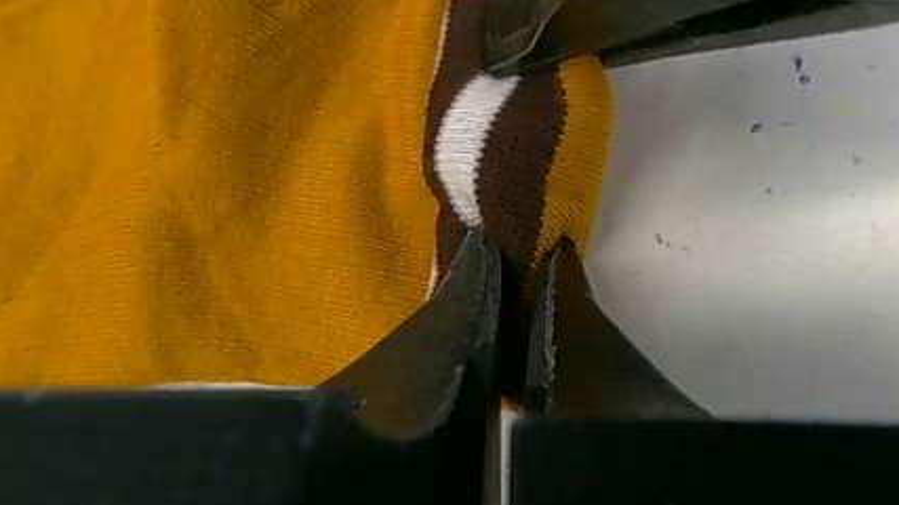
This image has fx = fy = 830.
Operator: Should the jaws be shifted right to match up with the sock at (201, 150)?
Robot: no
